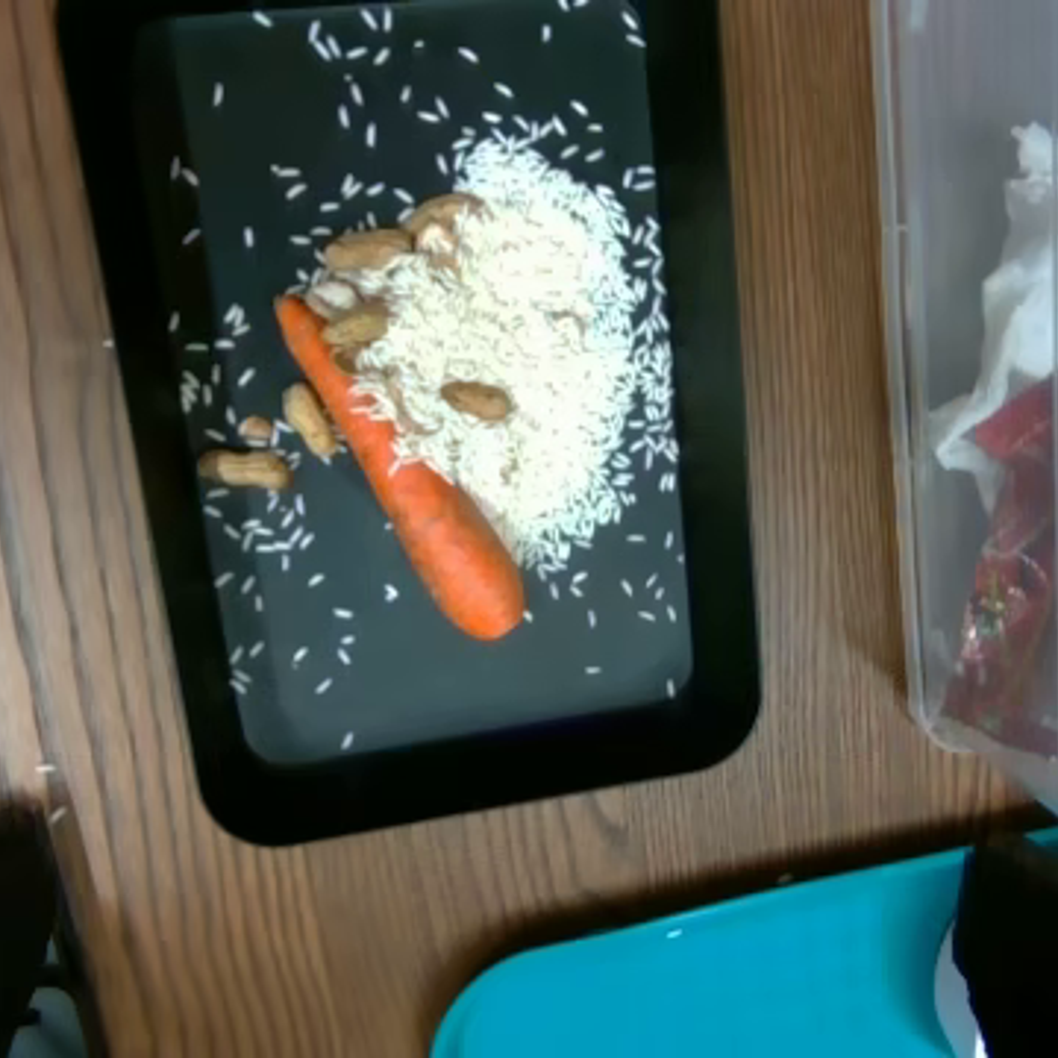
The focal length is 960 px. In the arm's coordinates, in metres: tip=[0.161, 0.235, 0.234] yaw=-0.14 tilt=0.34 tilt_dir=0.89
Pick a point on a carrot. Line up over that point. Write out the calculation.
Carrot: at (462, 562)
Where the gripper would land: (380, 517)
Gap right in the image ~ 0.026 m
Gap up in the image ~ -0.012 m
Image right, in the arm's axes = (cos(yaw), sin(yaw)) = (cos(-0.14), sin(-0.14)) = (0.990, -0.140)
Image up, in the arm's axes = (-sin(yaw), cos(yaw)) = (0.140, 0.990)
Move = gap right * image right + gap up * image up = 0.026 * (0.990, -0.140) + (-0.012) * (0.140, 0.990) = (0.024, -0.016) m
New position = tip + move = (0.161, 0.235) + (0.024, -0.016) = (0.185, 0.219) m
Distance to move = sqrt(0.024**2 + (-0.016)**2) = 0.029 m
Lined up before moving (within 0.02 m)? 0.029 >= 0.02, so no
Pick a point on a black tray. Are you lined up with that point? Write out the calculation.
Black tray: at (606, 700)
Where the gripper would land: (380, 517)
Gap right in the image ~ 0.083 m
Gap up in the image ~ -0.070 m
Image right, in the arm's axes = (cos(yaw), sin(yaw)) = (cos(-0.14), sin(-0.14)) = (0.990, -0.140)
Image up, in the arm's axes = (-sin(yaw), cos(yaw)) = (0.140, 0.990)
Move = gap right * image right + gap up * image up = 0.083 * (0.990, -0.140) + (-0.070) * (0.140, 0.990) = (0.072, -0.081) m
New position = tip + move = (0.161, 0.235) + (0.072, -0.081) = (0.233, 0.154) m
Distance to move = sqrt(0.072**2 + (-0.081)**2) = 0.108 m
Lined up (within 0.02 m)? 0.108 >= 0.02, so no
